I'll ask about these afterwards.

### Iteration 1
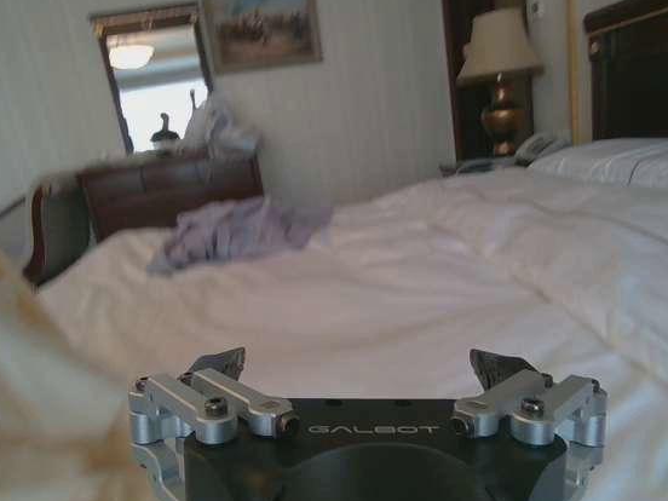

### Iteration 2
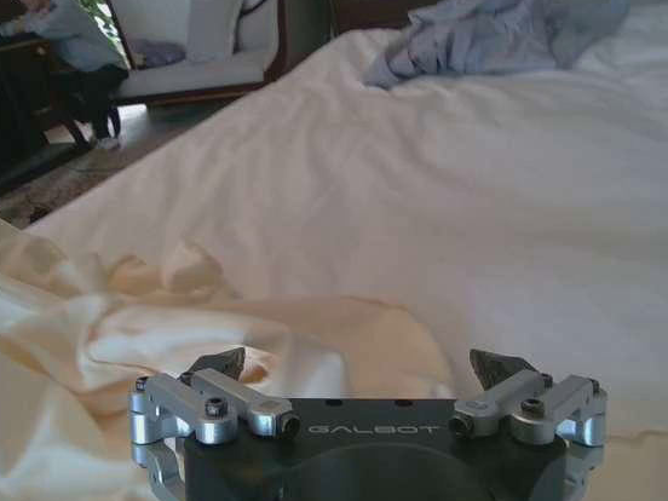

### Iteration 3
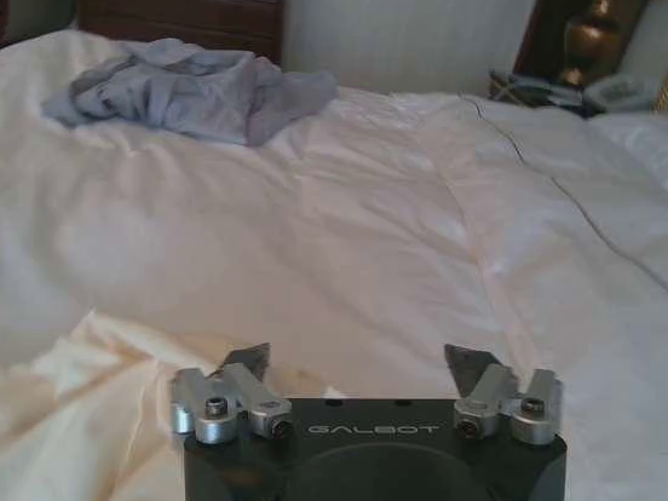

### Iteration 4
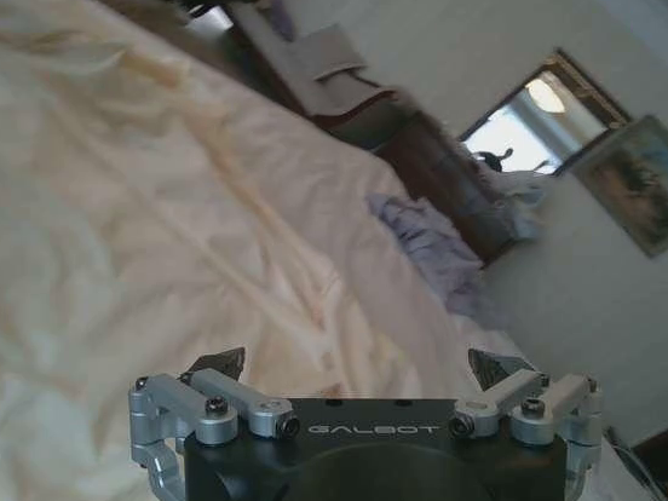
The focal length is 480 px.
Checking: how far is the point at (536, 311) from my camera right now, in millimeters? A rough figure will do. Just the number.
3495
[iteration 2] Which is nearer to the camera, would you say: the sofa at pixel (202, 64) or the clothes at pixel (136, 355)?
clothes
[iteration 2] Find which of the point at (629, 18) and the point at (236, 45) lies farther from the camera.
point at (236, 45)
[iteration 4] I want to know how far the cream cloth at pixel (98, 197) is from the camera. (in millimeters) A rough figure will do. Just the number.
478
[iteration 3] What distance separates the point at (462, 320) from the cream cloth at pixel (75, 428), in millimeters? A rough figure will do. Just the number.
391
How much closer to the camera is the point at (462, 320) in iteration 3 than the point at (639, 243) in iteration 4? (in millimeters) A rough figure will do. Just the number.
2699
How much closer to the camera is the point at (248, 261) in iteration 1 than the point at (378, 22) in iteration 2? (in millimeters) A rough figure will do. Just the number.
1678
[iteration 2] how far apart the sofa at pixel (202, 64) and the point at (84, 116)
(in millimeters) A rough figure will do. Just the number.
984
